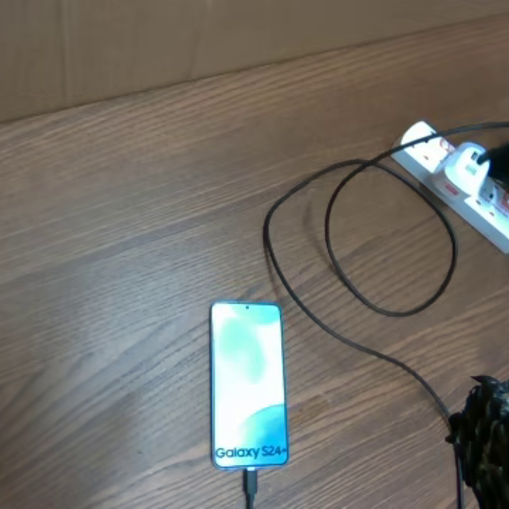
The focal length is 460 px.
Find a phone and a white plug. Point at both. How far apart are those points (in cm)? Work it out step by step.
Phone: at (249, 433), depth ≈ 44.3 cm
White plug: at (444, 167), depth ≈ 54.4 cm
Gap in the image plane ≈ 36.6 cm
Depth gap = 54.4 - 44.3 = 10.1 cm
Distance = sqrt(gap in the image plane^2 + depth gap^2) = sqrt(36.6^2 + 10.1^2) = 38.0 cm
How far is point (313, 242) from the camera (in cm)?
52.8
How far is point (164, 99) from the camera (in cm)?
53.4
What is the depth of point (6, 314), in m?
0.427
